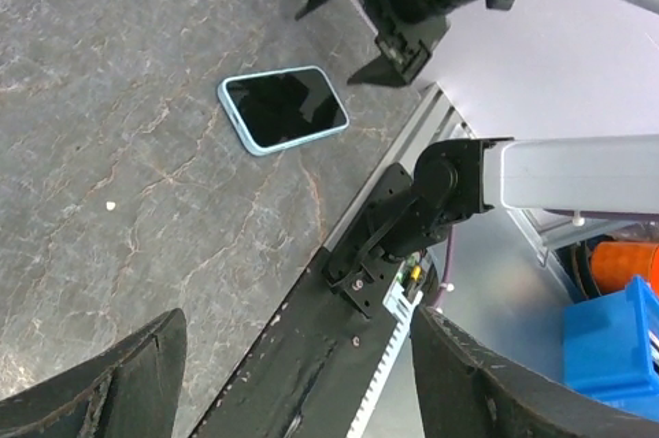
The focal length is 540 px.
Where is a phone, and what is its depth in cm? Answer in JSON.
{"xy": [282, 108], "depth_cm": 52.1}
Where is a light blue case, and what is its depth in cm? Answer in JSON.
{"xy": [230, 108], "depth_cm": 47.8}
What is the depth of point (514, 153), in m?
0.428
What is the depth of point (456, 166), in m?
0.459
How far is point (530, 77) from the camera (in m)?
0.703
